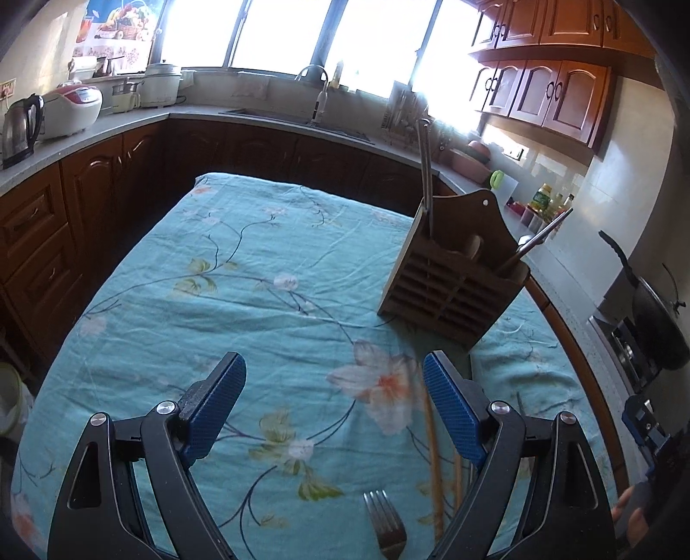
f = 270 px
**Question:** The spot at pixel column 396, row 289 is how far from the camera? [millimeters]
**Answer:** 299 mm

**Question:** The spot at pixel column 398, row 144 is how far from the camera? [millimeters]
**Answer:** 1438 mm

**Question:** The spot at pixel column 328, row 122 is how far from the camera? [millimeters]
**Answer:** 1456 mm

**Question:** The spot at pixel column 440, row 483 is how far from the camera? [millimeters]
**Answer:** 171 mm

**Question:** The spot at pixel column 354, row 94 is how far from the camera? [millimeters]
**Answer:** 1365 mm

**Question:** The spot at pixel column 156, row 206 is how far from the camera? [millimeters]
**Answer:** 1185 mm

